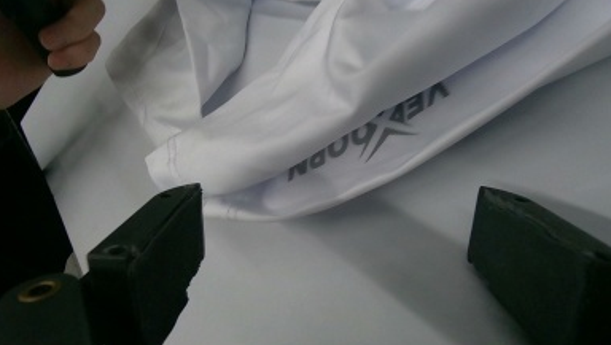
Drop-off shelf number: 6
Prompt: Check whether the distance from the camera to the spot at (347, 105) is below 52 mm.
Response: no

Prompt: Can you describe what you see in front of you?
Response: A white piece of fabric with grey lettering lies bunched on a pale surface between two dark gripper jaws, with part of a person's hand holding something dark at the upper left.

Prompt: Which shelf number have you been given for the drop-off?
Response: Shelf 6

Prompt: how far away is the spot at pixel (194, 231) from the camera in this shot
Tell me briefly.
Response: Around 91 mm.

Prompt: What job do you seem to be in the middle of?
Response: Handling or folding a garment

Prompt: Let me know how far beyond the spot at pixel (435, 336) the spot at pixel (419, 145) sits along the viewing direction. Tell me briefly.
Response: Around 23 mm deeper.

